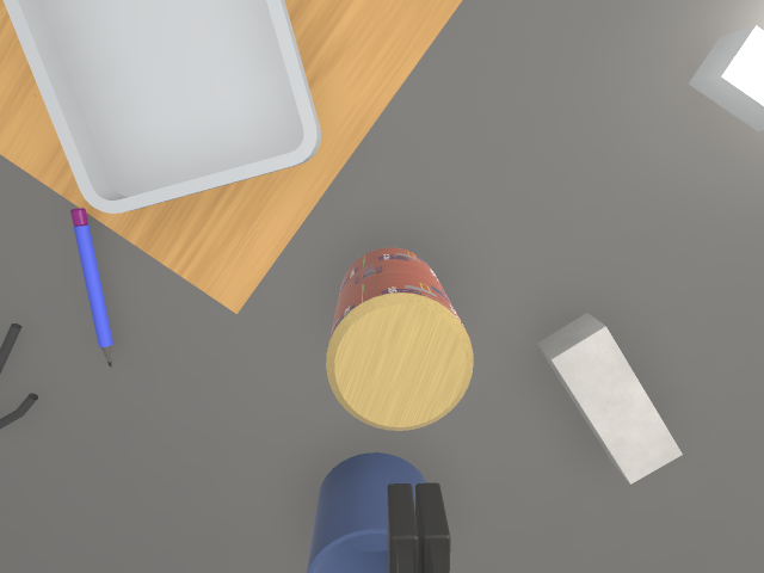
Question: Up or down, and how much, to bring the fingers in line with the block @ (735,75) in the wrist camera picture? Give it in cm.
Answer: 13.3 cm up

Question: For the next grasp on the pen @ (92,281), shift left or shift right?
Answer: left

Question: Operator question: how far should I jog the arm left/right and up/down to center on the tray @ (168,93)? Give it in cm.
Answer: 13.1 cm to the left and 12.5 cm up

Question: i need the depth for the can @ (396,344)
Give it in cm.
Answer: 22.7 cm

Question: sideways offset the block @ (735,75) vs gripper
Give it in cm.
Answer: 19.2 cm to the right

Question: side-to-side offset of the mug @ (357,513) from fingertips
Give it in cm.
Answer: 2.0 cm to the left

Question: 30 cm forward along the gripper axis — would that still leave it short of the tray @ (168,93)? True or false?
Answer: false

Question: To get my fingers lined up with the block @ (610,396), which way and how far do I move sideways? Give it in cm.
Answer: 14.3 cm to the right

